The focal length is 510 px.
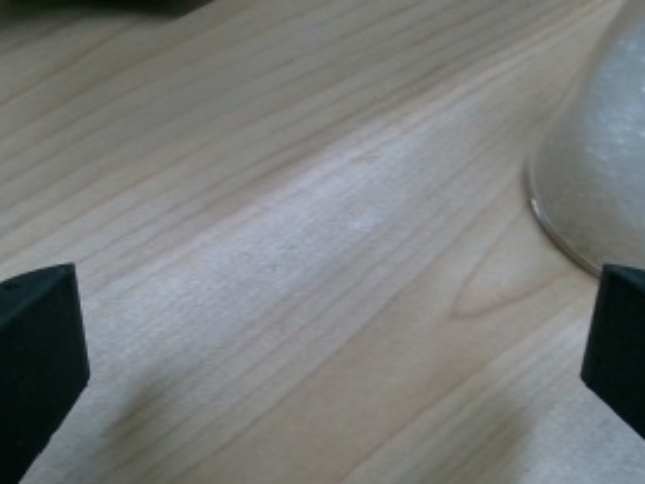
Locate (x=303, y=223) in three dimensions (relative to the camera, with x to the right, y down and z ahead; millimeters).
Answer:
(-5, -5, 130)

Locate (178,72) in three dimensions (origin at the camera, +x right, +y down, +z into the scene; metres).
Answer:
(-0.043, -0.051, 0.150)

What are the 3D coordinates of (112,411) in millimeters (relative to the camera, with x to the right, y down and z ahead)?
(-45, 36, 105)

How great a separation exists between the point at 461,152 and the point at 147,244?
87 mm

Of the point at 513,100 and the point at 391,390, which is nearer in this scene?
the point at 391,390

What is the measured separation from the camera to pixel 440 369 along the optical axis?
0.11m

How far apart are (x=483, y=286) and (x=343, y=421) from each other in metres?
0.05

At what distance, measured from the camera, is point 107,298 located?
0.12 m

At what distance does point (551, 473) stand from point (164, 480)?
0.08 m

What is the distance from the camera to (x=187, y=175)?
134 millimetres

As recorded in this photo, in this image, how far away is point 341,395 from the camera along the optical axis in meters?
0.11

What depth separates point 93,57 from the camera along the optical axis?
0.497ft

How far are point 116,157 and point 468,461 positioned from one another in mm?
113

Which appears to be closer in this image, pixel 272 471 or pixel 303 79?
pixel 272 471

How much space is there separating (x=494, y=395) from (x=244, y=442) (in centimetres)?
5.4

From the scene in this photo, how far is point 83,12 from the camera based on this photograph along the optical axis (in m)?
0.16

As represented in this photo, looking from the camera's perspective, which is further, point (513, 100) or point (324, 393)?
point (513, 100)

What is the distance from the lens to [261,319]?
117 mm

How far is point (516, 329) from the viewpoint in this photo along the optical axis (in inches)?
4.74

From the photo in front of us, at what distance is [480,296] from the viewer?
124 mm
